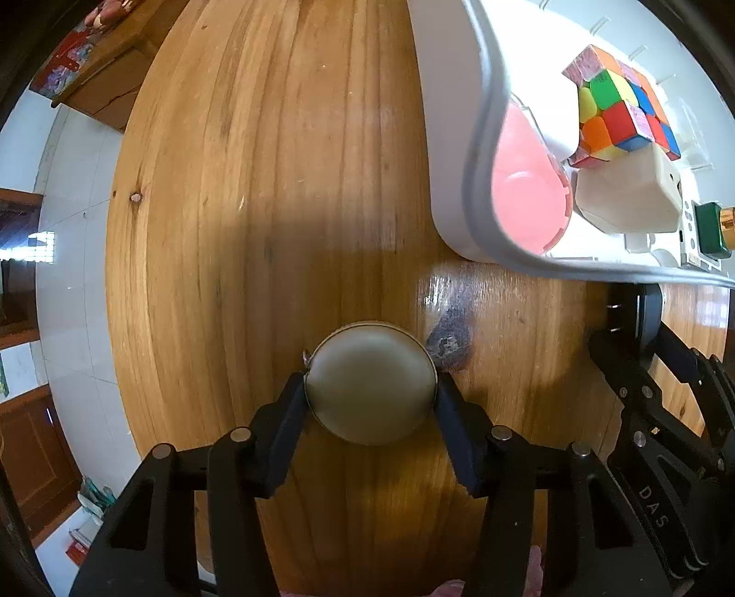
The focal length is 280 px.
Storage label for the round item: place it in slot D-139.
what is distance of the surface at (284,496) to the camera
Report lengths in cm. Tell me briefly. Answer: That's 12.9 centimetres.
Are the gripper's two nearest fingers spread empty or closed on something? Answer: Closed on something
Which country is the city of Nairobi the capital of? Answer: Nairobi is the capital of Kenya.
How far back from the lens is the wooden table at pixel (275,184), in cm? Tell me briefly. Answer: About 11.1 centimetres from the camera.
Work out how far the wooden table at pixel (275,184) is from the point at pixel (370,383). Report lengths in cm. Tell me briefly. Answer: It comes to 9.3 centimetres.
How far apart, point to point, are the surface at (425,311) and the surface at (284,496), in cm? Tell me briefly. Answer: That's roughly 12.8 centimetres.
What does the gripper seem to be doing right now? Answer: Gripping a round object
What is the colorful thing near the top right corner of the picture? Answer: It is a puzzle cube with multicolored squares.
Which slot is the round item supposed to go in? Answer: The round item should go in slot D-139.
